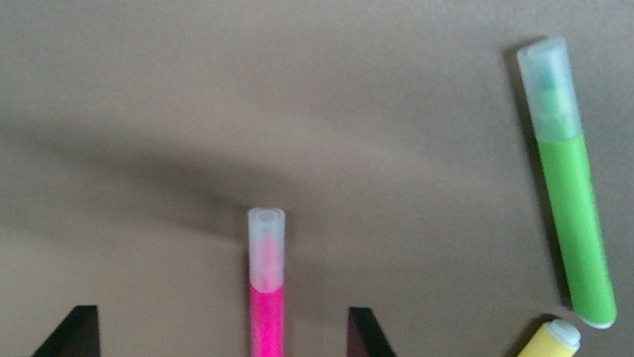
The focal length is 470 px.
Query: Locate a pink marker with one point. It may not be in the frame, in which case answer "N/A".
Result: (267, 351)
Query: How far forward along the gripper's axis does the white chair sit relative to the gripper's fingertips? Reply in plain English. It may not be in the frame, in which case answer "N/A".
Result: N/A
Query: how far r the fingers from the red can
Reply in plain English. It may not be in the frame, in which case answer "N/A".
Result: N/A
